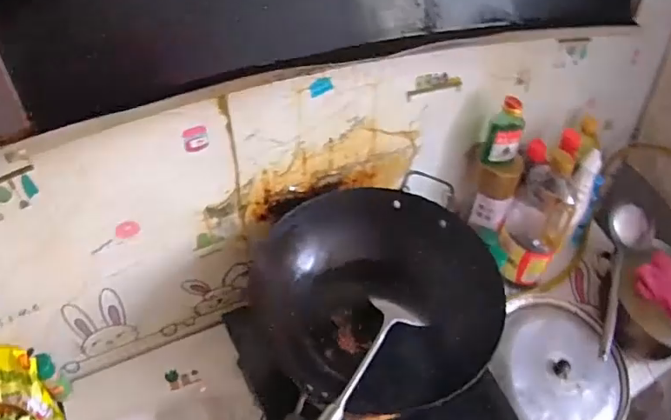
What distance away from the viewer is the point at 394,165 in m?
0.815

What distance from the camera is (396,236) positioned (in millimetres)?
721

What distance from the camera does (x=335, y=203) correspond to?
75.0 cm

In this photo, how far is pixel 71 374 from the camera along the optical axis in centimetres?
75.5

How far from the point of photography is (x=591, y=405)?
791 millimetres

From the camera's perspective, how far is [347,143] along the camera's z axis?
2.410 feet

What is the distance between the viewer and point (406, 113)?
0.751 m

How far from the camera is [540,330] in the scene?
0.864m

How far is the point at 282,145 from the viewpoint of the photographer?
0.678m
